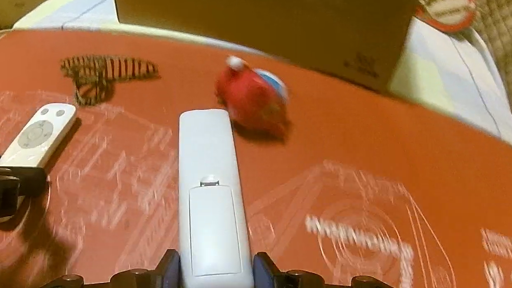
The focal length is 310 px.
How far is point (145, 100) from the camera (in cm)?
25.3
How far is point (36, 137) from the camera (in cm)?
20.4
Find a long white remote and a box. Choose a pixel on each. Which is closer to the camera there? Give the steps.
Long white remote: at (213, 246), depth ≈ 14.3 cm
Box: at (324, 1), depth ≈ 22.7 cm
Depths: 14.3 < 22.7
Closer to the camera: long white remote
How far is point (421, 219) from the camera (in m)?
0.187
